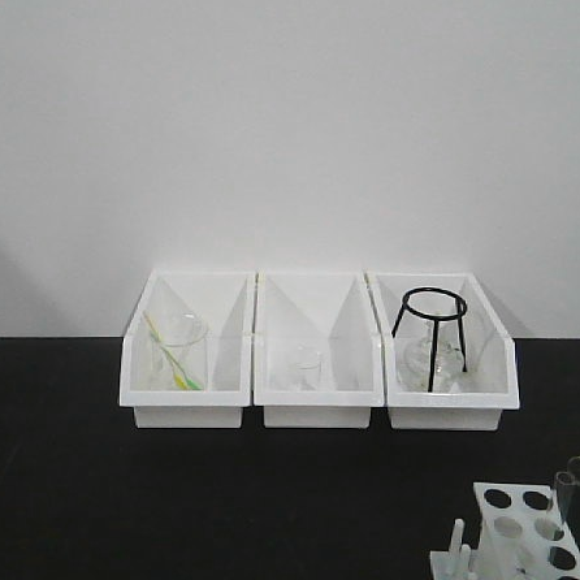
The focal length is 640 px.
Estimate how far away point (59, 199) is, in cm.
89.4
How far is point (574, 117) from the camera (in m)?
0.850
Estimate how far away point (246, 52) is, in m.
0.812
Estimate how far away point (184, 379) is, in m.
0.866
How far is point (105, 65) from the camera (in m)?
0.823
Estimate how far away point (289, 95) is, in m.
0.833
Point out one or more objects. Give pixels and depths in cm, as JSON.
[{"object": "small clear glass beaker", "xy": [303, 360], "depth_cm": 90.4}, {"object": "yellow green stirring stick", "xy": [182, 379], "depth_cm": 86.6}, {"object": "large clear glass beaker", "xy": [177, 342], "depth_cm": 96.0}, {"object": "black wire tripod stand", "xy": [405, 307], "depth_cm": 92.7}, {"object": "clear glassware in right bin", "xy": [431, 359], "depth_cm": 85.5}]
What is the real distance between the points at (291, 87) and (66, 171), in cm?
32.6
